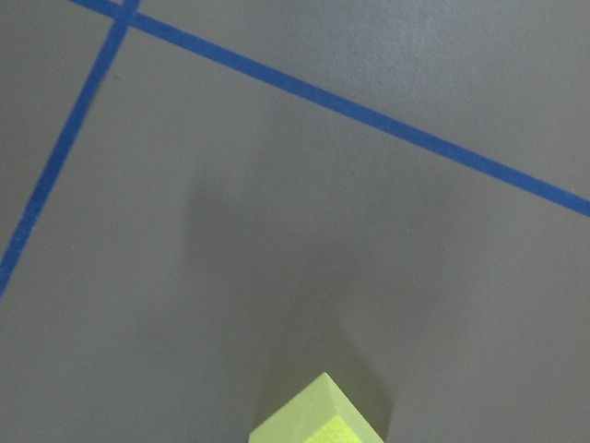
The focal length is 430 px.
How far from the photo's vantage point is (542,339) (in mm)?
273

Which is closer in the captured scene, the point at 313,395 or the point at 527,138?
the point at 313,395

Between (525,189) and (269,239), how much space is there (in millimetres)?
168

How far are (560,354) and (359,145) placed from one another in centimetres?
18.7

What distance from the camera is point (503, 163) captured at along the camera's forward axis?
27.5 cm

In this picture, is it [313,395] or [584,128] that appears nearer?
[313,395]

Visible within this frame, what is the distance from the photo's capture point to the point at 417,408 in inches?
10.55

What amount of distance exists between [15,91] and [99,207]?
8.8 centimetres

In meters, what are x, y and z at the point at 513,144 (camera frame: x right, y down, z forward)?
(0.142, -0.049, 0.275)

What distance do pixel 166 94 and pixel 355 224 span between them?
14.4cm

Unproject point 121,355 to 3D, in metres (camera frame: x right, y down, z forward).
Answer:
(-0.106, 0.083, 0.260)

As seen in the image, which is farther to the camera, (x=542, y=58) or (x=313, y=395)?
(x=542, y=58)

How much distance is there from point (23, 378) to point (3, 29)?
8.46 inches

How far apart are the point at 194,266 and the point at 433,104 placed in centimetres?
18.3

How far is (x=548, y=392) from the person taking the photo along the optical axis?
0.273 metres

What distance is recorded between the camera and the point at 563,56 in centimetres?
27.8

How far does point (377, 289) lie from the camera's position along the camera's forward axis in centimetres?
26.9

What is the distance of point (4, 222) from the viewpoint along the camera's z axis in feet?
0.848

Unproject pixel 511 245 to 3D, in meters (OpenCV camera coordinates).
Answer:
(0.139, 0.016, 0.274)

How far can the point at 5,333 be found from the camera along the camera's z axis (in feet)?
0.842

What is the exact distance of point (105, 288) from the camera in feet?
0.854
